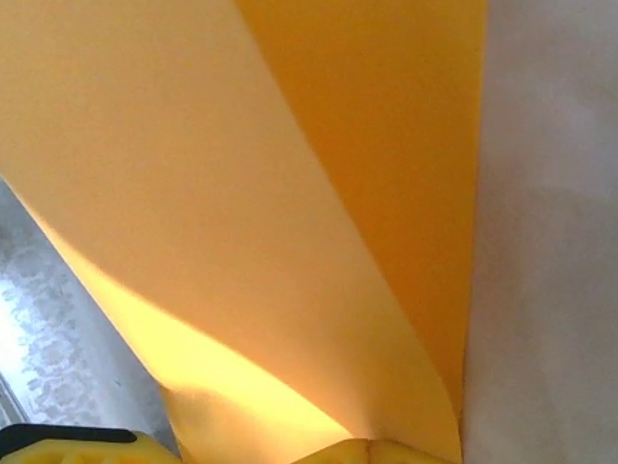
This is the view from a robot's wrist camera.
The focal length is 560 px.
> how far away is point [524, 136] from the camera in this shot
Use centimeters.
The depth is 5.5 cm.
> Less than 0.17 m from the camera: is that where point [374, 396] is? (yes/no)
Yes
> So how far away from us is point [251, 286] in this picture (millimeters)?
Close to 105 mm.
